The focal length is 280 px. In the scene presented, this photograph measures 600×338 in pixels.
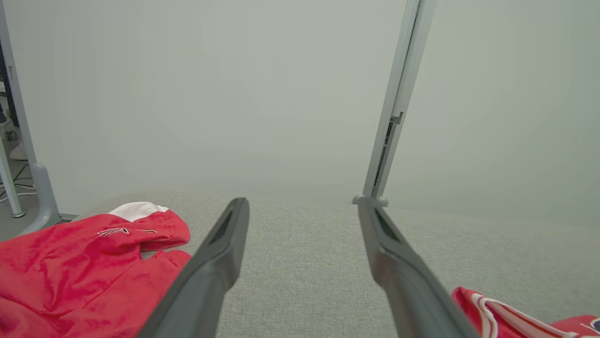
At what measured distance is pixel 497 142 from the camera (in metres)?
0.783

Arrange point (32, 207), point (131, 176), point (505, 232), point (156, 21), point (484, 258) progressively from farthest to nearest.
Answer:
1. point (32, 207)
2. point (131, 176)
3. point (156, 21)
4. point (505, 232)
5. point (484, 258)

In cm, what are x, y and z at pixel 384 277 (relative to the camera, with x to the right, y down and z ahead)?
(2.4, 3.1, 7.7)

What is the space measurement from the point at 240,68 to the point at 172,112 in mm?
218

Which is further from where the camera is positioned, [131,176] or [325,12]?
[131,176]

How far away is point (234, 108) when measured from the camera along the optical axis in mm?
744

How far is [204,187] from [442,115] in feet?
2.326

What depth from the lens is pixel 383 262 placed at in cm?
7.7

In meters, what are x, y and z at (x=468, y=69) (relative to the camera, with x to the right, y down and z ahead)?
(0.442, -0.262, 0.715)

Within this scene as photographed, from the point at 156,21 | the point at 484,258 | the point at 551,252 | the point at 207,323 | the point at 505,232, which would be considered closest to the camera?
the point at 207,323

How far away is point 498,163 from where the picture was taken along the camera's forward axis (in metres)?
0.805

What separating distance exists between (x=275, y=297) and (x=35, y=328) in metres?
0.185

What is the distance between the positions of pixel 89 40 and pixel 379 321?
0.852 metres

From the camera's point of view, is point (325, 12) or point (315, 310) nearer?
point (315, 310)

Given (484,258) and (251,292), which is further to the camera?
(484,258)

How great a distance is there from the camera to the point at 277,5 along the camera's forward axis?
664 mm

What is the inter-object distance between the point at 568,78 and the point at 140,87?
1.141m

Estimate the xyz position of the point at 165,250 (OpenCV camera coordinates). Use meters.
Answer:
(-0.156, 0.095, 0.317)

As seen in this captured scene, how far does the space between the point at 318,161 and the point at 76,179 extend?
70.9cm

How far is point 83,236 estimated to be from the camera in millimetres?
308

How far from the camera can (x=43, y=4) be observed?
0.644 m

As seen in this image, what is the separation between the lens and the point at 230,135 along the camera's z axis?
770 millimetres

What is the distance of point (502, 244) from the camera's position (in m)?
0.408
